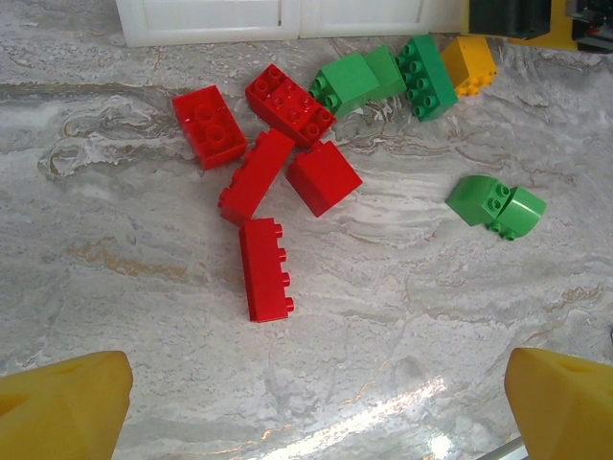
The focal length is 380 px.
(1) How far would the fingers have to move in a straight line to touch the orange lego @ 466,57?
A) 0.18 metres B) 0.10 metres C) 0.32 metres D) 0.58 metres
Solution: C
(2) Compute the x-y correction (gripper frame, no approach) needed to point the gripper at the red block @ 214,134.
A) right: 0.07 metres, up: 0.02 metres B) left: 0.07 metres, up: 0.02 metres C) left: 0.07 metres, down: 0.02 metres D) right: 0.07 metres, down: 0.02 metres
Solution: B
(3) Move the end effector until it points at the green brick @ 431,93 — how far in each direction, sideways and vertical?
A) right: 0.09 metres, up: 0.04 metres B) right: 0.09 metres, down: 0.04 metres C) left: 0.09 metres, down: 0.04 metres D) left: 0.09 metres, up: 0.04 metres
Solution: A
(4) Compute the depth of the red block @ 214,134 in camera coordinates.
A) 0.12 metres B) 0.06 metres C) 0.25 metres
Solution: C
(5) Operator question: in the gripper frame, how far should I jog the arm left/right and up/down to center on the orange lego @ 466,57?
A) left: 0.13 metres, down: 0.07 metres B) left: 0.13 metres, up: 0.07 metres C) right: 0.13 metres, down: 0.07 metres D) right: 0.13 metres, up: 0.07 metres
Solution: D
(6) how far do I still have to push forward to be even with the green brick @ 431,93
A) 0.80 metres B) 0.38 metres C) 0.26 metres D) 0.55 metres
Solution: C
